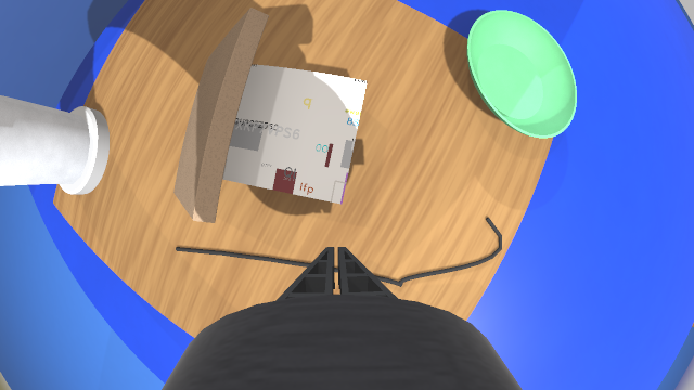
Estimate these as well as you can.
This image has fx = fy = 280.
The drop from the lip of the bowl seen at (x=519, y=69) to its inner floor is 26 mm.
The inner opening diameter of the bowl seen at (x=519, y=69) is 108 mm.
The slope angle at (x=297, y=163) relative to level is 0°.
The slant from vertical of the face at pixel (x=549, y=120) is 39°.
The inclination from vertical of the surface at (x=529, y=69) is 89°.
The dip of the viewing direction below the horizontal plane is 89°.
